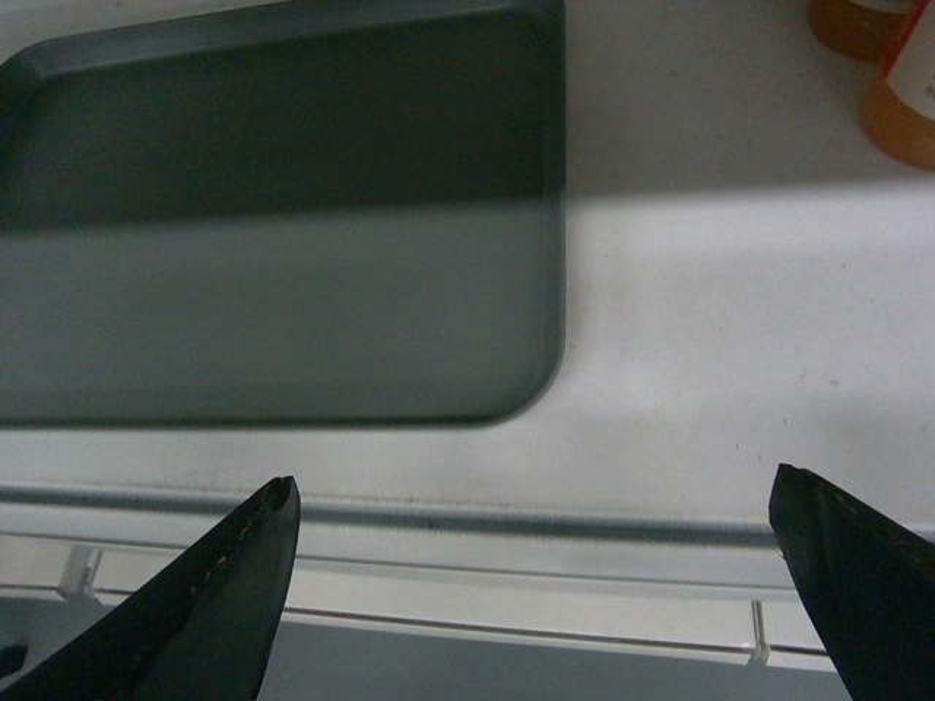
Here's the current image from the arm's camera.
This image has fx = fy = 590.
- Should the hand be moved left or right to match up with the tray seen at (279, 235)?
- left
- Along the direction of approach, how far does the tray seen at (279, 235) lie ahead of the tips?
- 184 mm
